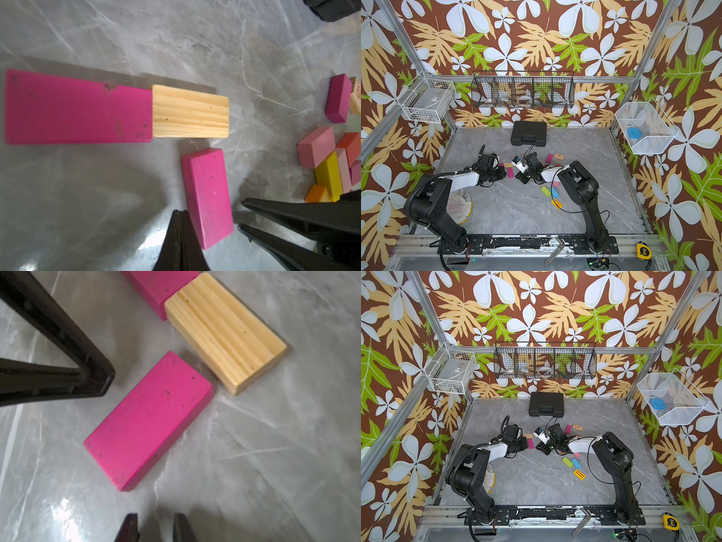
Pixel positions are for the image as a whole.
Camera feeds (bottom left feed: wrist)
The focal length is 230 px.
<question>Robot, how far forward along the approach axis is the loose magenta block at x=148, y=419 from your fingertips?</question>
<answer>2.5 centimeters</answer>
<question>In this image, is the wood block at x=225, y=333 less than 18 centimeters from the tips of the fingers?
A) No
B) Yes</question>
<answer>B</answer>
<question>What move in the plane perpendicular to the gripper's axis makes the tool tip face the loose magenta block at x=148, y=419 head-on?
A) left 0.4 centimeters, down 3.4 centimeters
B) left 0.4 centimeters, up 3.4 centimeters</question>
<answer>B</answer>
